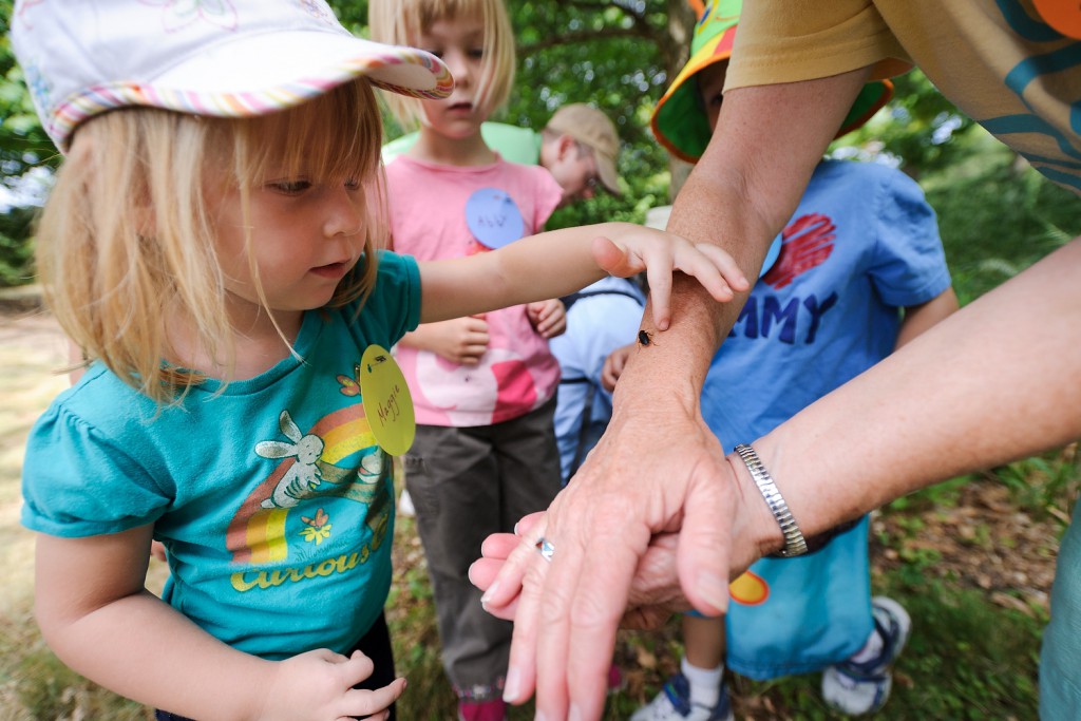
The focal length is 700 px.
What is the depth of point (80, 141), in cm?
40.6
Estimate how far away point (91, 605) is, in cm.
45.0
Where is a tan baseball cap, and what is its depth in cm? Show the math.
Pixel: (592, 137)
Opposite edges: (567, 105), (621, 193)
Span in the image = √((621 − 567)² + (193 − 105)²) = 103 px
Actual span ≈ 20.6 cm
Distance from the camera = focal length × actual span / span in the image = 700 × 20.6 / 103 = 140.0 cm
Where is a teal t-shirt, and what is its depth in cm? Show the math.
Pixel: (243, 484)
Opposite edges: (23, 519), (390, 460)
Span in the image = √((390 − 23)² + (519 − 460)²) = 372 px
Actual span ≈ 26.8 cm
Distance from the camera = focal length × actual span / span in the image = 700 × 26.8 / 372 = 50.4 cm
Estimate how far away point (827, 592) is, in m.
0.851
